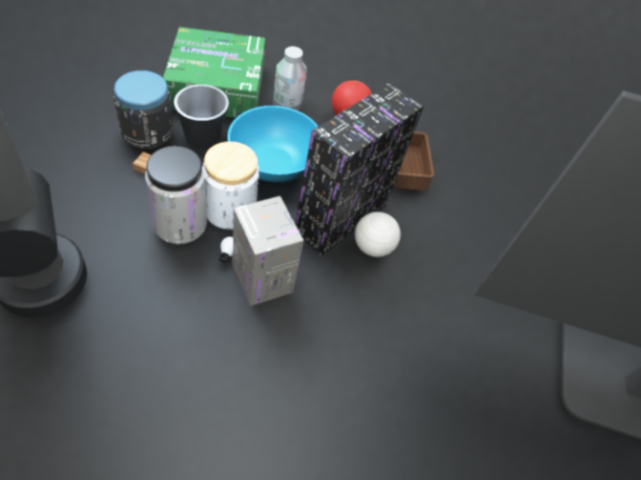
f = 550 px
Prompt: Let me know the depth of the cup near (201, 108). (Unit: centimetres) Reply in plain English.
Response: Around 92.9 centimeters.

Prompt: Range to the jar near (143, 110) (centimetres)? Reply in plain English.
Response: Maybe 83.4 centimeters.

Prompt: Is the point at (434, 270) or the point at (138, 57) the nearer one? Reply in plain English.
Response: That would be the point at (434, 270).

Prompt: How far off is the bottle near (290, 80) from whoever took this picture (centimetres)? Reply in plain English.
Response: Close to 94.4 centimeters.

